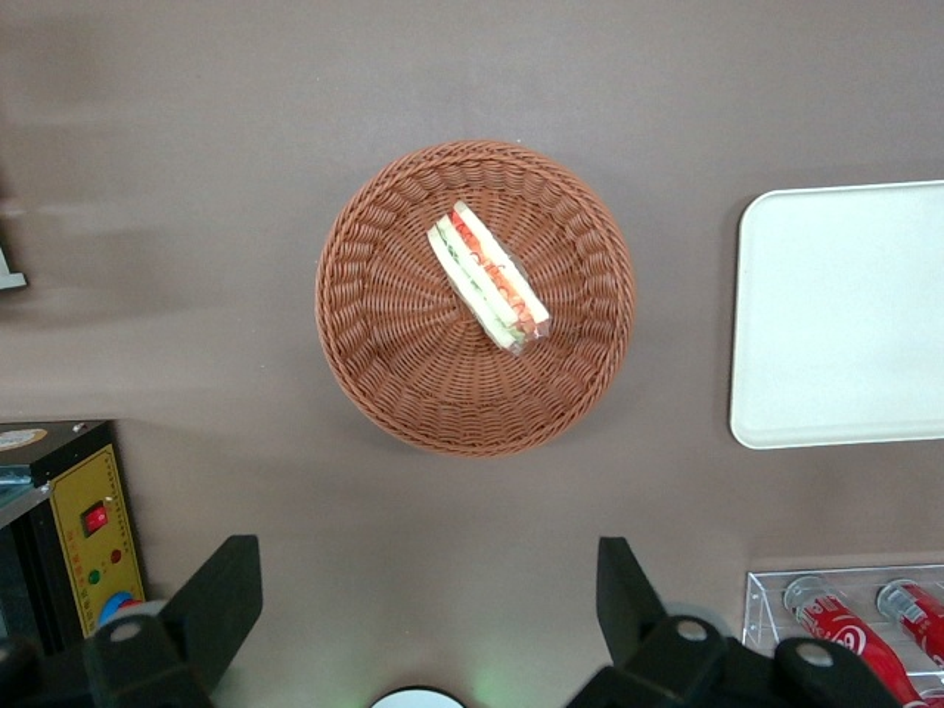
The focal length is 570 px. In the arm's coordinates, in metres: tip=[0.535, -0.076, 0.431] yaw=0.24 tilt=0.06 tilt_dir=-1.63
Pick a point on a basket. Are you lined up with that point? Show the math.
Basket: pixel (407, 350)
Going straight down, the gripper lands at: (468, 322)
Offset right in the image ≈ -0.062 m
Offset up in the image ≈ -0.029 m
Image right, in the arm's axes = (cos(yaw), sin(yaw)) = (cos(0.24), sin(0.24)) = (0.971, 0.238)
Image up, in the arm's axes = (-sin(yaw), cos(yaw)) = (-0.238, 0.971)
Move = offset right × image right + offset up × image up = -0.062 × (0.971, 0.238) + (-0.029) × (-0.238, 0.971) = (-0.053, -0.043) m
Target = tip + move = (0.535, -0.076) + (-0.053, -0.043) = (0.482, -0.119) m
Length of the move = √((-0.053)² + (-0.043)²) = 0.068 m
Lined up (within 0.02 m)? 0.068 ≥ 0.02, so no
